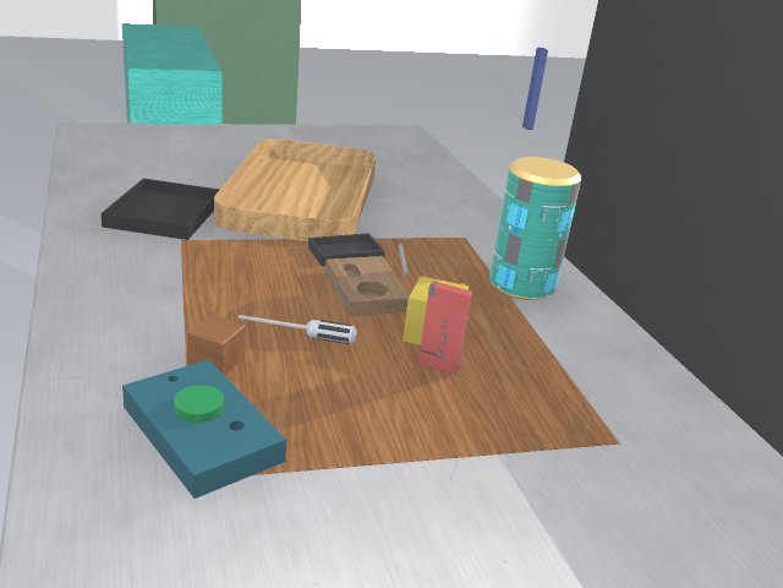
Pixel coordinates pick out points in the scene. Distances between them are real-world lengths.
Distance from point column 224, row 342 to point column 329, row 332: 10 centimetres
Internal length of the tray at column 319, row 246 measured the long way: 6 centimetres
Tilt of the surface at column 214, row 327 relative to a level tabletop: 0 deg
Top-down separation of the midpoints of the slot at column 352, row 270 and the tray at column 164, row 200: 24 centimetres
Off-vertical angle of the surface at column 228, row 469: 1 deg
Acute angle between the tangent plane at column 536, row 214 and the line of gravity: 0 deg
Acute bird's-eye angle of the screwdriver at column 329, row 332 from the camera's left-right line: 8 deg
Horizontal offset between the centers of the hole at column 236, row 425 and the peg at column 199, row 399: 3 centimetres
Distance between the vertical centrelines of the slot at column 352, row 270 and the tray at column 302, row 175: 22 centimetres
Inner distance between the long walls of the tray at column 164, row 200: 8 centimetres
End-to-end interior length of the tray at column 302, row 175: 24 centimetres
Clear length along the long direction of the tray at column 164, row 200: 10 centimetres
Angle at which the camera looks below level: 28 deg
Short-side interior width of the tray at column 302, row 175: 15 centimetres
